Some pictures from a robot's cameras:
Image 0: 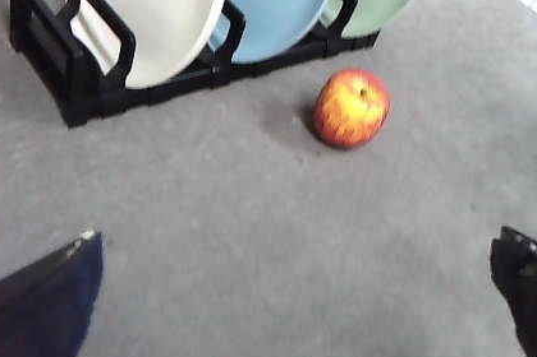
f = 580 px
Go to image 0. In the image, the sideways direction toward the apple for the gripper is right.
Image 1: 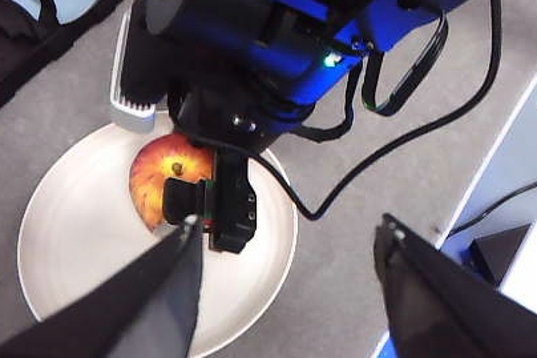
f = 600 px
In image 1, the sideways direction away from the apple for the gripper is right.
